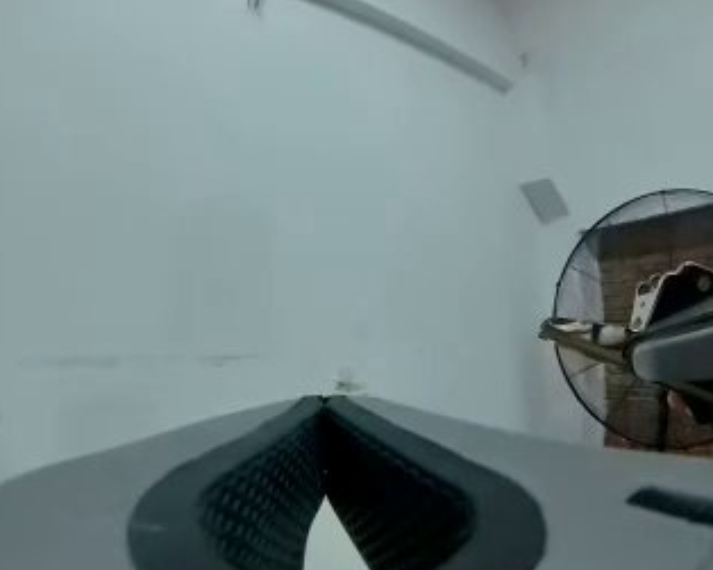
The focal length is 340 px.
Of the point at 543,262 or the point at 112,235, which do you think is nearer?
the point at 112,235

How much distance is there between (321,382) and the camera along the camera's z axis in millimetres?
840

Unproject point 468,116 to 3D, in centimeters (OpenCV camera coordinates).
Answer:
(46.9, -66.3, 126.1)

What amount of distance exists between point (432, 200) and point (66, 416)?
3.697ft

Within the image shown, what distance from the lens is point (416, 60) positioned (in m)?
1.12

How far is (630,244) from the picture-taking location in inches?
52.94

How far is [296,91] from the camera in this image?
0.83 metres

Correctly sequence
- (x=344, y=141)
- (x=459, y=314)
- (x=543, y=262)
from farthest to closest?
1. (x=543, y=262)
2. (x=459, y=314)
3. (x=344, y=141)

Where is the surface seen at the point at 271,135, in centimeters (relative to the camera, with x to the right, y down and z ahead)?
(-21.1, -37.5, 78.7)

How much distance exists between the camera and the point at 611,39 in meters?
1.16

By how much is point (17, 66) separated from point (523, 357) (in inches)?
72.73

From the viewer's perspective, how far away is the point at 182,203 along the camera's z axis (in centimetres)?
66.5

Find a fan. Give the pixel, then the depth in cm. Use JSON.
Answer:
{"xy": [598, 273], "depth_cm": 145.8}

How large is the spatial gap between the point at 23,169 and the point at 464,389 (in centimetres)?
134.5

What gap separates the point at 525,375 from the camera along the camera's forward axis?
1.37m

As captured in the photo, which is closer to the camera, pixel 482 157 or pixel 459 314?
pixel 459 314

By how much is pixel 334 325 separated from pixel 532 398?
3.405ft

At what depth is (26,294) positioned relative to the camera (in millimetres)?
485
